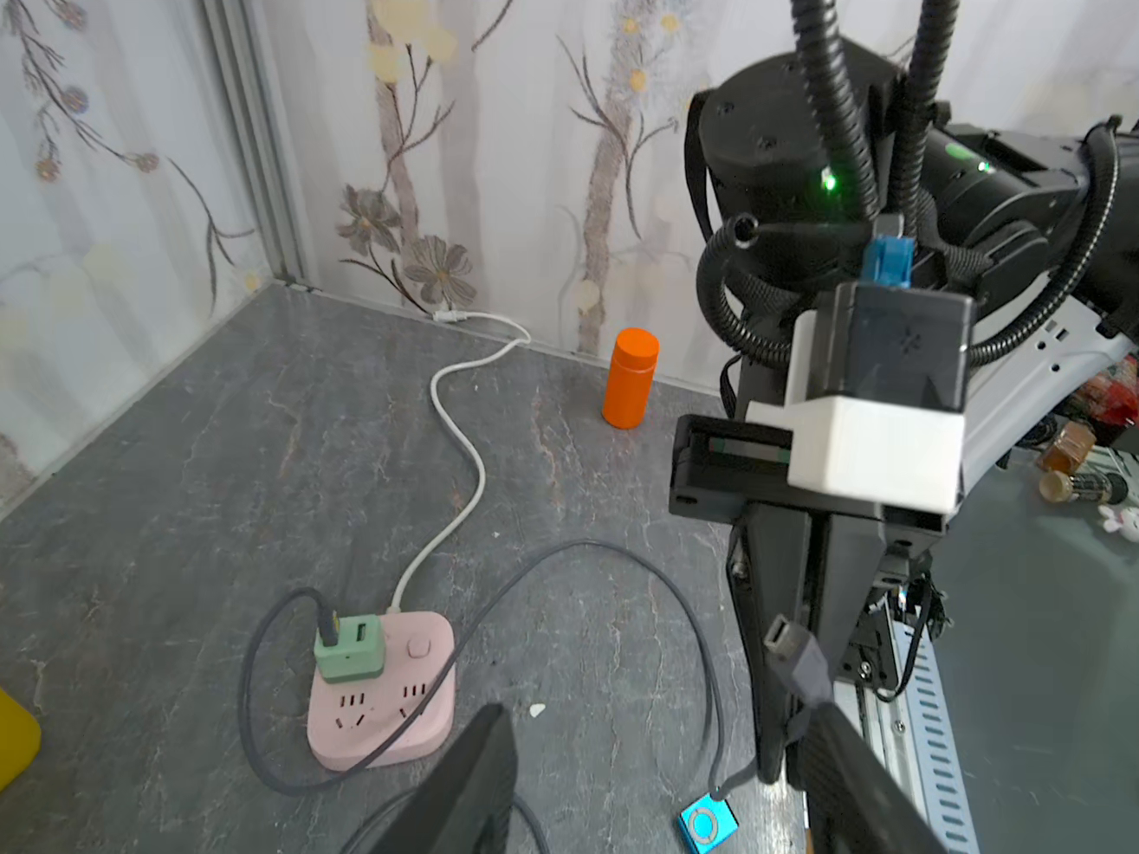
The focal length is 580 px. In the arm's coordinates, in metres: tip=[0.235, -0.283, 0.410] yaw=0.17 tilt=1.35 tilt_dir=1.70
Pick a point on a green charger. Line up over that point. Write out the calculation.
Green charger: at (350, 650)
Going straight down, the gripper lands: below the image
Gap right in the image: about -0.156 m
Gap up in the image: about 0.168 m
Image right, in the arm's axes = (cos(yaw), sin(yaw)) = (cos(0.17), sin(0.17)) = (0.986, 0.169)
Image up, in the arm's axes = (-sin(yaw), cos(yaw)) = (-0.169, 0.986)
Move = gap right * image right + gap up * image up = -0.156 * (0.986, 0.169) + 0.168 * (-0.169, 0.986) = (-0.182, 0.139) m
New position = tip + move = (0.235, -0.283) + (-0.182, 0.139) = (0.053, -0.144) m
Distance to move = sqrt((-0.182)^2 + 0.139^2) = 0.229 m
Lined up before moving (within 0.02 m)? 0.229 >= 0.02, so no
